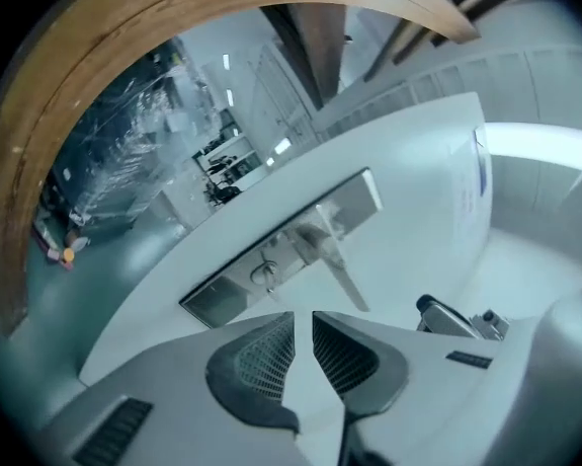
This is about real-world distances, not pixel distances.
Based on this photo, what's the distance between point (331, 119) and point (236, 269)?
Around 87.5 inches.
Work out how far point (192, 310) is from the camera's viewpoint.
Around 7.3 inches.
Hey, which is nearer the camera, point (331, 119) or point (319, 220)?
Point (319, 220).
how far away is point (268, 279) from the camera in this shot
Around 7.9 inches.
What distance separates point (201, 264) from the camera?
Around 7.1 inches.
